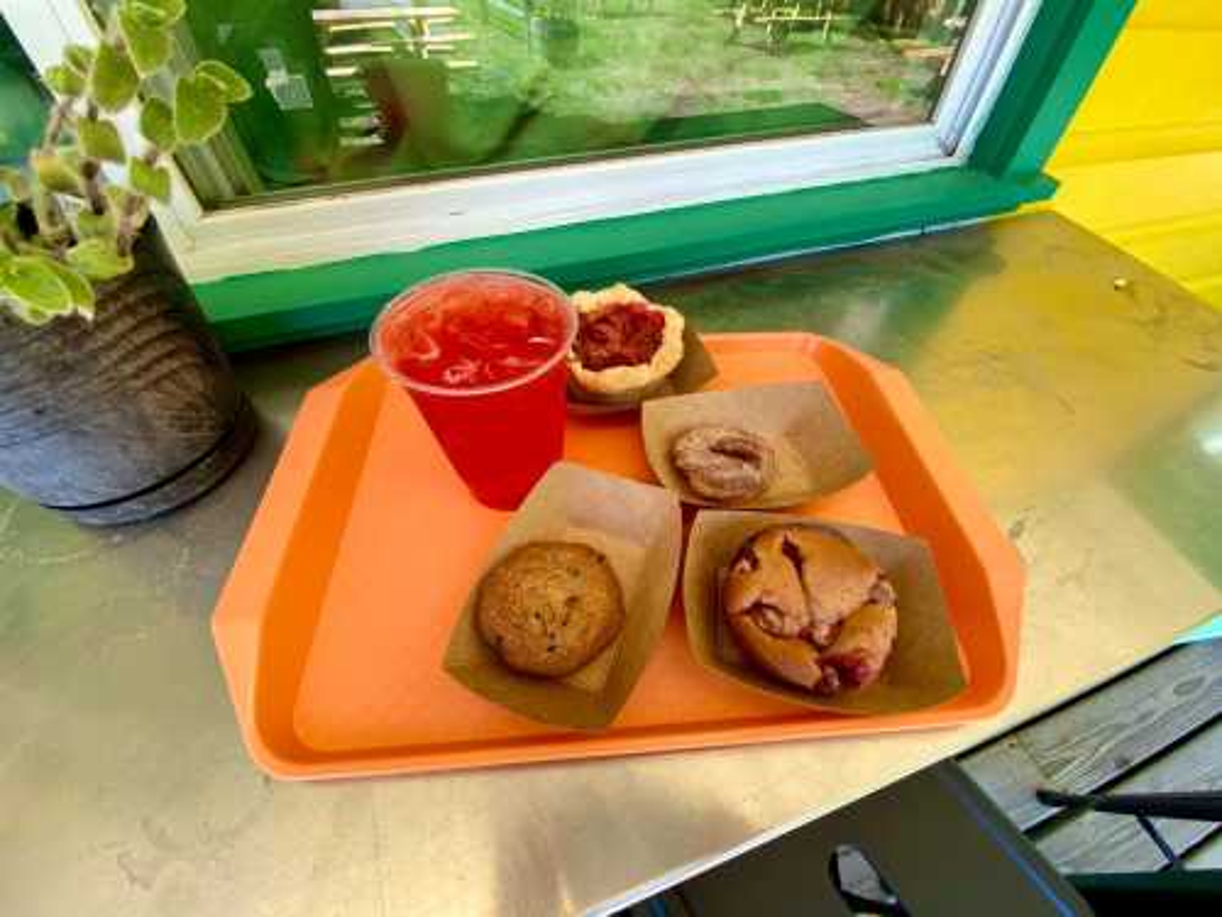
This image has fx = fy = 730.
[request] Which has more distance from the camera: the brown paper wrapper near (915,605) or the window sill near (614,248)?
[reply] window sill
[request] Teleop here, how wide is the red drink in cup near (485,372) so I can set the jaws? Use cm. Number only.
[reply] 8.7
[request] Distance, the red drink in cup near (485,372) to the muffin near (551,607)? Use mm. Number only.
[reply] 114
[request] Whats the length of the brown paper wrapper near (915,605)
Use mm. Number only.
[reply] 137
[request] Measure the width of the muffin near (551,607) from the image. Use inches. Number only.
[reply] 2.7
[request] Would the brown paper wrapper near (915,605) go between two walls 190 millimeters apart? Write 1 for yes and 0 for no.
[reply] 1
